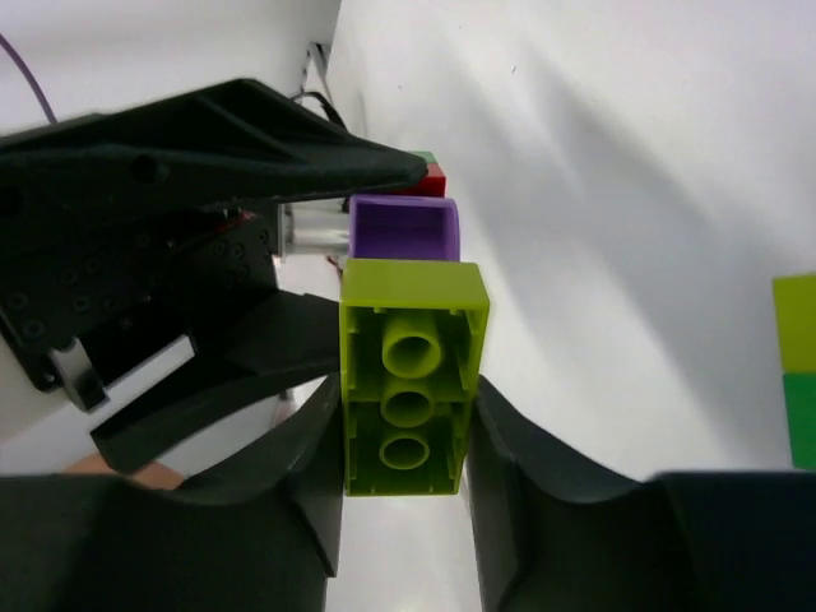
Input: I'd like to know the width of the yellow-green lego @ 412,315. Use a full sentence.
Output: The span of the yellow-green lego @ 412,315 from edge to edge is 31 millimeters.
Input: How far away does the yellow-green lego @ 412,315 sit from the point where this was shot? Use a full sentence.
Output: From the viewpoint of this photo, the yellow-green lego @ 412,315 is 109 millimeters away.
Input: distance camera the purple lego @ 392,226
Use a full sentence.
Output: The scene depth at the purple lego @ 392,226 is 152 millimeters.
